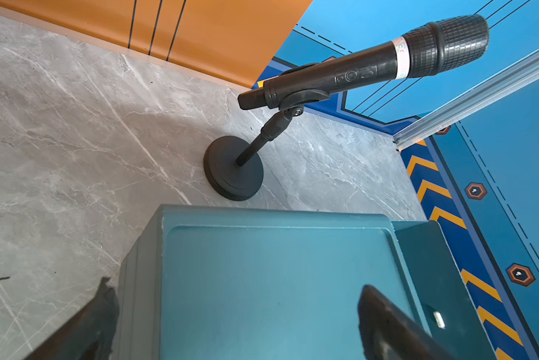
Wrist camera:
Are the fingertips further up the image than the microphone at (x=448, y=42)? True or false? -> False.
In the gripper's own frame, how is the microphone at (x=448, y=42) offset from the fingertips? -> Shift 18.1 cm to the right, 7.6 cm up and 17.3 cm forward.
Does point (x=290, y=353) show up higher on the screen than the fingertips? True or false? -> False.
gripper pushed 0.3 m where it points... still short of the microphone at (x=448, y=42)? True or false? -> false
